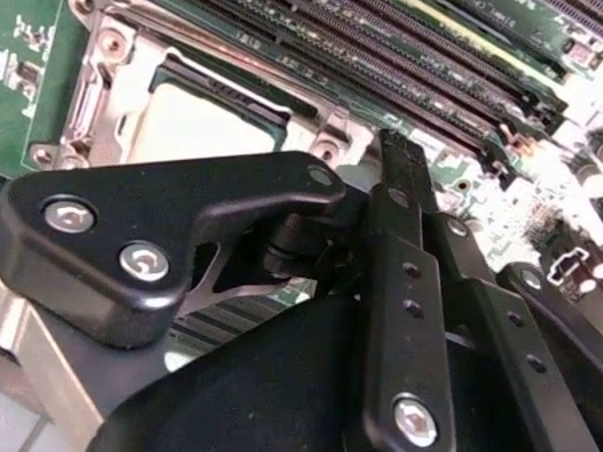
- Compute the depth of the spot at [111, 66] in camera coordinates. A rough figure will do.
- About 158 millimeters
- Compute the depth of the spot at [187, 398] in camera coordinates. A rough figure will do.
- About 64 millimeters
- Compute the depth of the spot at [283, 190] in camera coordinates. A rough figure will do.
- About 105 millimeters
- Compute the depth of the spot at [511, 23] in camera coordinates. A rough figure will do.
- About 139 millimeters
